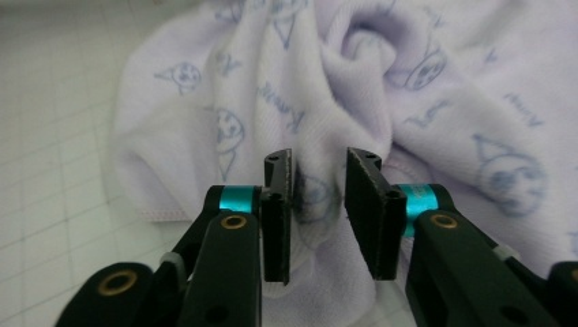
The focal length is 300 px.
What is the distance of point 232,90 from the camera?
14.8 centimetres

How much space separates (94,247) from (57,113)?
0.108 metres

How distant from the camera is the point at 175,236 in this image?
15.1cm

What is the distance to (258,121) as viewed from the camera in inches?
5.18

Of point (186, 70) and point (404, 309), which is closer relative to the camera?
point (404, 309)

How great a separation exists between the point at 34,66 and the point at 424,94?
0.281m

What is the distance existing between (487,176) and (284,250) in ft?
0.310

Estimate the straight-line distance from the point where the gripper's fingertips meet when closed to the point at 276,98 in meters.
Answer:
0.044

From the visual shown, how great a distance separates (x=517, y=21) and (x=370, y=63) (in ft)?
0.551

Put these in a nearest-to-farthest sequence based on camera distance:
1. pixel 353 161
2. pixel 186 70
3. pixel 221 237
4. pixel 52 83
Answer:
pixel 221 237
pixel 353 161
pixel 186 70
pixel 52 83

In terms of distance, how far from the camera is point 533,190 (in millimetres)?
117

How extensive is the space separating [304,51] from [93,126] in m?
0.151

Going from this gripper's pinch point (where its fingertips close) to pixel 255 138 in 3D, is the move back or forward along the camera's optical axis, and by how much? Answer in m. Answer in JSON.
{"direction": "forward", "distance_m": 0.021}

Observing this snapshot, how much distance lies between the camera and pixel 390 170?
0.149m

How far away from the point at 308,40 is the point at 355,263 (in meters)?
0.100

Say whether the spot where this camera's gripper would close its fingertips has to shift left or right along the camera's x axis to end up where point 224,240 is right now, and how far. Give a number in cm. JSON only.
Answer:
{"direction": "left", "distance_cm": 2.3}

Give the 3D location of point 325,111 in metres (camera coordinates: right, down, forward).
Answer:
(0.015, -0.021, 0.119)

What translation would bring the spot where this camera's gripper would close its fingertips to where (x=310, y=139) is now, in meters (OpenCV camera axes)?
(0.000, -0.016, 0.006)

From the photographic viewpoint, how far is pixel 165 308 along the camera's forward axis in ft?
0.184

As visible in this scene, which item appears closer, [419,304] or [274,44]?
[419,304]

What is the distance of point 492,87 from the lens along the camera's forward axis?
189 mm

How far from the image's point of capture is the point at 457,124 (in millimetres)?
131

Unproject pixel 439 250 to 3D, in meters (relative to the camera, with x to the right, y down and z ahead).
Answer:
(0.031, 0.018, 0.060)

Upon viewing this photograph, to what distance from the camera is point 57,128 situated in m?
0.196

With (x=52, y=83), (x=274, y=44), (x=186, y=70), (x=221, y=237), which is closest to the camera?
(x=221, y=237)

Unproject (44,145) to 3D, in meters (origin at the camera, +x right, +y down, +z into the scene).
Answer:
(-0.157, -0.012, 0.189)

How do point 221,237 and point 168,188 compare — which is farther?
point 168,188
